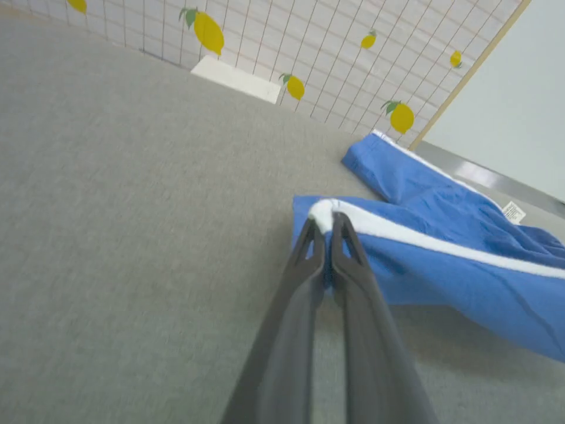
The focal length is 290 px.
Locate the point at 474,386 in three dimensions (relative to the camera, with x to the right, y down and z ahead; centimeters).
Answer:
(13.8, 12.7, 19.4)

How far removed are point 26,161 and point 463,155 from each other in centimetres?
130.1

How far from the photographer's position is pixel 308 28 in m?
0.70

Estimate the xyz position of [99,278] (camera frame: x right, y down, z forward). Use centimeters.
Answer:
(-10.0, 3.6, 17.0)

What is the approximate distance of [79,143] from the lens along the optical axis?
0.22 meters

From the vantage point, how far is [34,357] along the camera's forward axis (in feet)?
0.47

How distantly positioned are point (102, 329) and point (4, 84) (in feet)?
0.73

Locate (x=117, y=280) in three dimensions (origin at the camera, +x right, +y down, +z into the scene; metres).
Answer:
(-0.091, 0.038, 0.171)

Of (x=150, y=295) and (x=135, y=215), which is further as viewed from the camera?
(x=135, y=215)

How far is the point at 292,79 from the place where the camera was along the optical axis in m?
0.80

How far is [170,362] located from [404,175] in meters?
0.27

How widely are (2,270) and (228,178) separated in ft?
0.47

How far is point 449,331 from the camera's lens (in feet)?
0.70

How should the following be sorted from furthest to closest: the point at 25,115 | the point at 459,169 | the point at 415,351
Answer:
the point at 459,169 → the point at 25,115 → the point at 415,351

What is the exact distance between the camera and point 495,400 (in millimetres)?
192

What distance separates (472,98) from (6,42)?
116.2 centimetres

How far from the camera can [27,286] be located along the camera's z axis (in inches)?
6.23

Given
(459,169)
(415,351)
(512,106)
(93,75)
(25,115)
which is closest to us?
(415,351)

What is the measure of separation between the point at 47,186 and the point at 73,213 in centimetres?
2.7

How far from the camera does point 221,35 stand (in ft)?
2.44

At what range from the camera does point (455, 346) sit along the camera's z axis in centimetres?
20.7

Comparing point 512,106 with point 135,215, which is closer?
point 135,215
